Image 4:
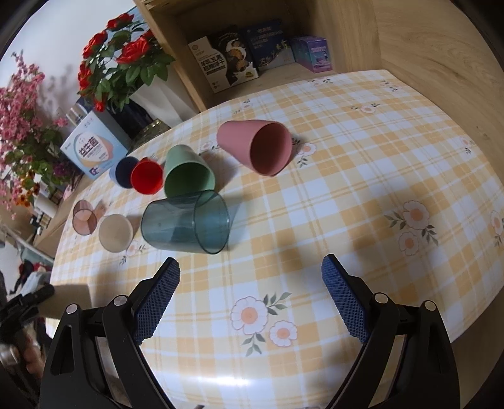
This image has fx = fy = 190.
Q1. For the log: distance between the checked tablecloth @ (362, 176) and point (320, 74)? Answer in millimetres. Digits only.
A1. 449

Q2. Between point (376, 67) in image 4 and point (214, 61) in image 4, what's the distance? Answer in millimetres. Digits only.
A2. 509

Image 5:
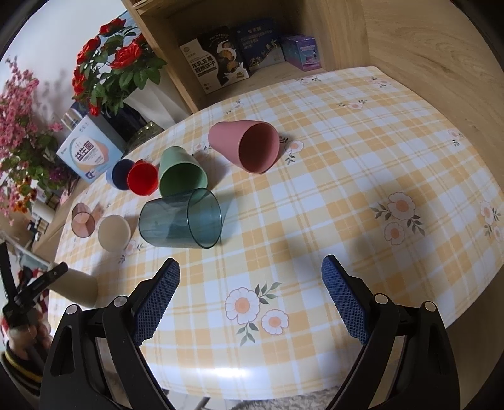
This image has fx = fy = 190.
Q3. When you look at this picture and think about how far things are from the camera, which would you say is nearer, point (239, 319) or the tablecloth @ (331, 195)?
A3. point (239, 319)

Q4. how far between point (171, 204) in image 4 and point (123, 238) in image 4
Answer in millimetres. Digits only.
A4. 165

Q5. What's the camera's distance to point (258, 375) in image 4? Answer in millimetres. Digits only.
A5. 133

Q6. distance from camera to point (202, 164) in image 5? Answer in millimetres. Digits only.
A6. 336

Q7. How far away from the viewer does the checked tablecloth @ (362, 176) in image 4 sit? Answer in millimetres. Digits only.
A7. 212

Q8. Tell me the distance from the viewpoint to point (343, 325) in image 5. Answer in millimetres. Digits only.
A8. 141

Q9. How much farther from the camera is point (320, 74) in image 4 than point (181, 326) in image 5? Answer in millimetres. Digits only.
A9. 267

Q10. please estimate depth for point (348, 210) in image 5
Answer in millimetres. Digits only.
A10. 201

